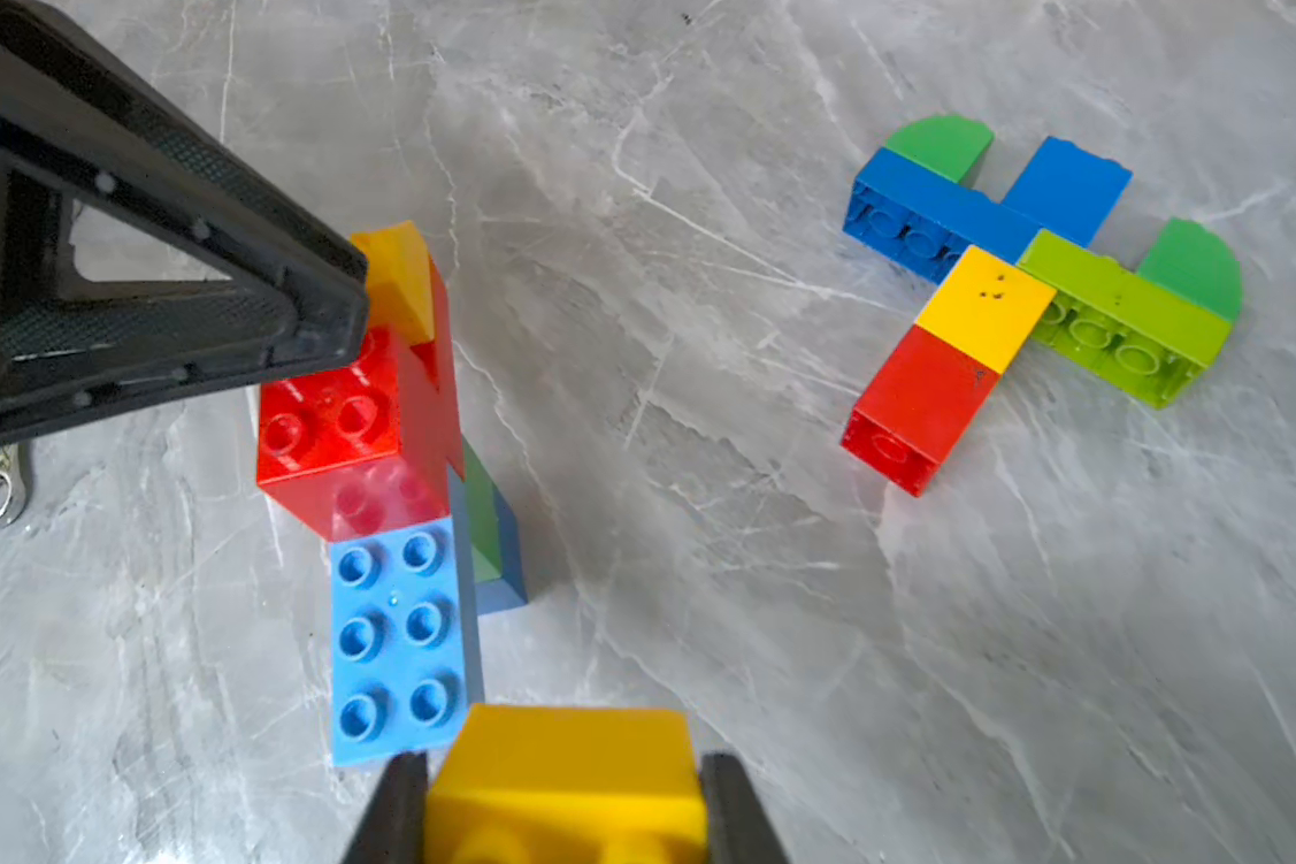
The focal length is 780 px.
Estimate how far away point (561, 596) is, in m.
0.28
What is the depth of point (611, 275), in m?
0.34
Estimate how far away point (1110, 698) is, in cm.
23.9
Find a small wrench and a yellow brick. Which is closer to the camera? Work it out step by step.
Small wrench: pixel (1, 498), depth ≈ 32.7 cm
Yellow brick: pixel (982, 312), depth ≈ 26.8 cm
Compare the depths: 26.8 < 32.7
Answer: yellow brick
